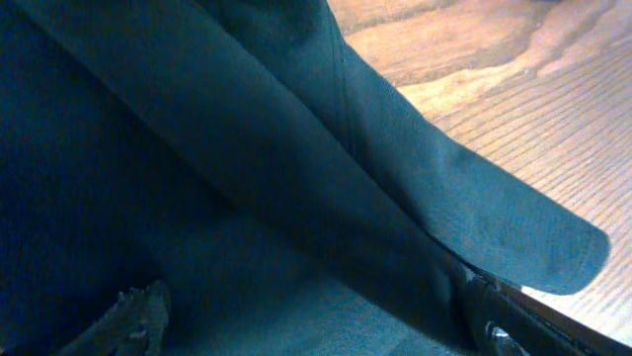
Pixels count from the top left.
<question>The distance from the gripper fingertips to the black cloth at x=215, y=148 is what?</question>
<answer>Around 0.055 metres to the black cloth at x=215, y=148.</answer>
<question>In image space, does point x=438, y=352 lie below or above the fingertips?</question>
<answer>Point x=438, y=352 appears below the fingertips in the picture.</answer>
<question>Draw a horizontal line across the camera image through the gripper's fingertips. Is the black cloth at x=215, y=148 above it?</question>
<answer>Yes.</answer>
